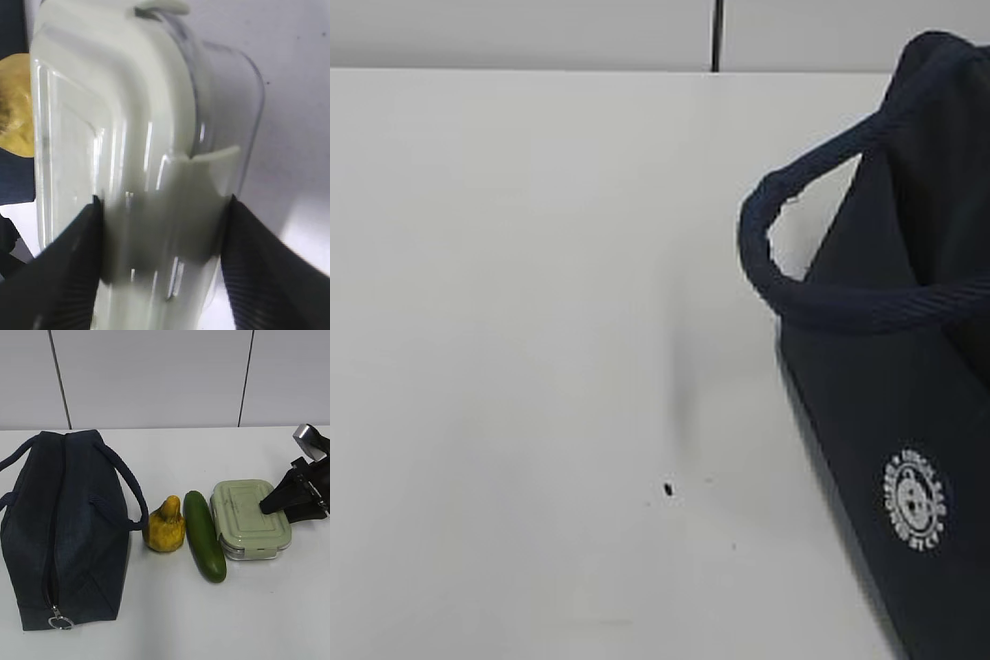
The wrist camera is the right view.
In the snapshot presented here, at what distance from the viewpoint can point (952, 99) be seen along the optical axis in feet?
1.134

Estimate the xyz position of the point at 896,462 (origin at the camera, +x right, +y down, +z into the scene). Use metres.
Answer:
(0.085, 0.048, 0.379)

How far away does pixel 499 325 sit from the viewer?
0.489 metres

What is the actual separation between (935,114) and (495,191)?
0.269m

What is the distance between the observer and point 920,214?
0.364m

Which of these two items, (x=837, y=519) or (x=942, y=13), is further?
(x=942, y=13)

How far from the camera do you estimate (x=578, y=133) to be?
0.587 m

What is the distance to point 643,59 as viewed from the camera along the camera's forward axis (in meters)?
0.650

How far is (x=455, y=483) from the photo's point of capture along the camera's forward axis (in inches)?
17.07

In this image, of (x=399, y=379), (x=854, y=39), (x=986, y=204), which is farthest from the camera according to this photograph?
(x=854, y=39)

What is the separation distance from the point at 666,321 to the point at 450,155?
6.56 inches

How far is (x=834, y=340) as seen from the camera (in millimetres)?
420

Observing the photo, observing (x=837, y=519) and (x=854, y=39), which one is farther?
(x=854, y=39)

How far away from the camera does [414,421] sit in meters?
0.453

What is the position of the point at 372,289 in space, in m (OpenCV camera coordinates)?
(-0.134, -0.020, 0.503)

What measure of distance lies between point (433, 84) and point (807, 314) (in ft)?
1.174

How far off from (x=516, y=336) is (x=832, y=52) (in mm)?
305

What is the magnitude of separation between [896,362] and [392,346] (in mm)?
229

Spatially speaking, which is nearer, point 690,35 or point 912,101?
point 912,101

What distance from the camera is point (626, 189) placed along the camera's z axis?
1.825ft

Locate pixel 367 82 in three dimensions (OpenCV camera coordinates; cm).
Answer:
(-16.9, -14.4, 61.4)

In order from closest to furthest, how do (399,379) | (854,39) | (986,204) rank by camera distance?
(986,204) < (399,379) < (854,39)

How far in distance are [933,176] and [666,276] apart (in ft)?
0.600
